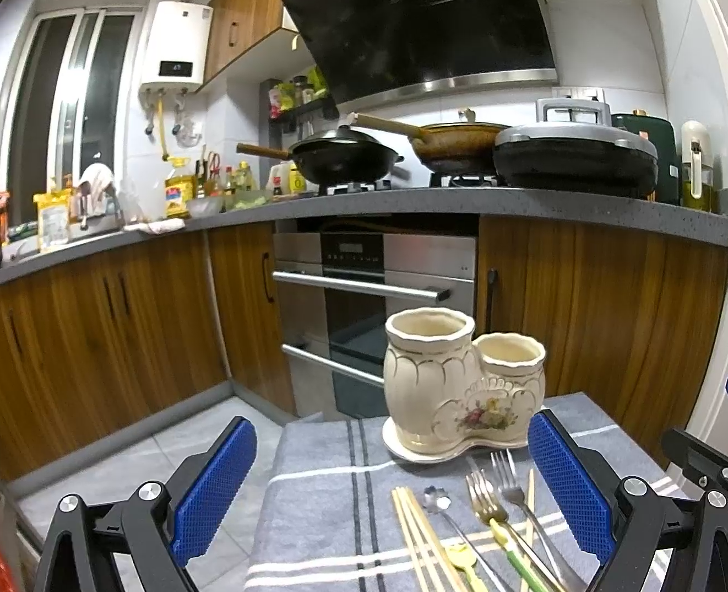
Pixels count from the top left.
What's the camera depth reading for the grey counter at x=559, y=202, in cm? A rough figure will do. 42 cm
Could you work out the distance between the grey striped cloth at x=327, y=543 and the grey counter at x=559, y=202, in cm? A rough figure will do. 51 cm
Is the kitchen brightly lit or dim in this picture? Brightly lit
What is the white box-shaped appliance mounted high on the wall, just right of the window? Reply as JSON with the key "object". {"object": "water heater"}
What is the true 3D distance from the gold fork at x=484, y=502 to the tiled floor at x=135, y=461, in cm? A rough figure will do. 125 cm
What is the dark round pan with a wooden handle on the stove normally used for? Frying or stir-frying food
